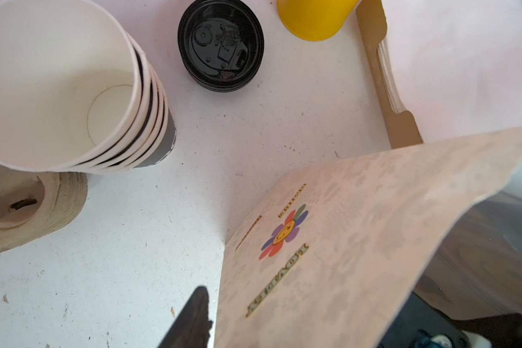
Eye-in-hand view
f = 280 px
Operator: Sideways move to line up with the black lid, please. Answer in centimeters. Reply in plain English.
Robot: 4.2 cm to the left, approximately.
Operator: In the direction the gripper is pointing, how far off is the black lid (centimeters)? Reply in plain English.
Robot: Still 26.5 cm.
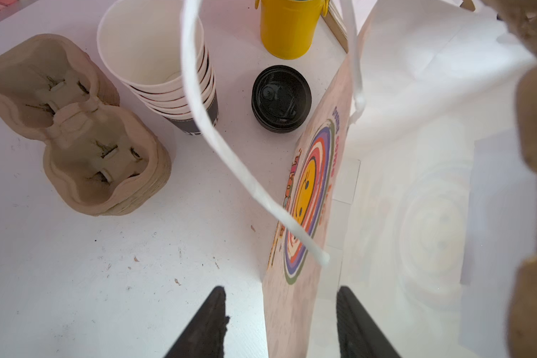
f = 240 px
Operator: In the direction the gripper is pointing, how far off is the black lid (centimeters)? Reply in plain English.
Robot: Still 31.0 cm.
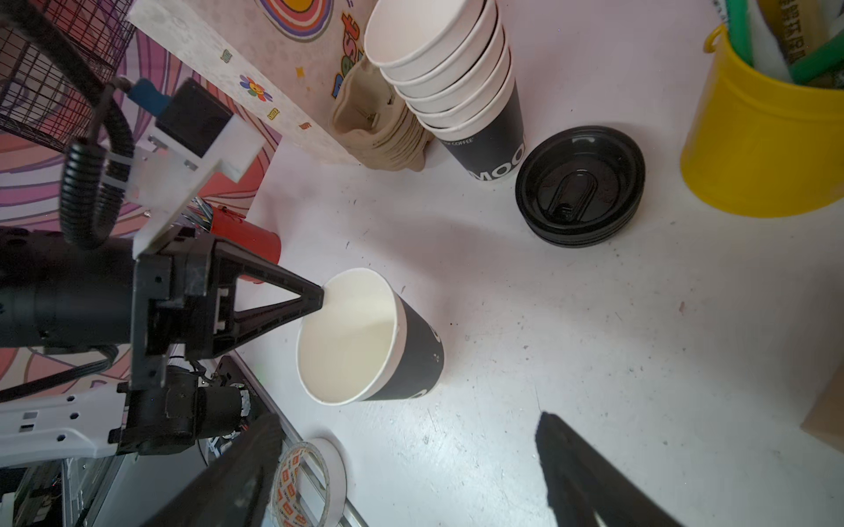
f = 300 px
Operator: In the direction the gripper is pointing, how far off is the round black plastic lid (centimeters)? Reply in plain English.
Robot: Still 20.0 cm.
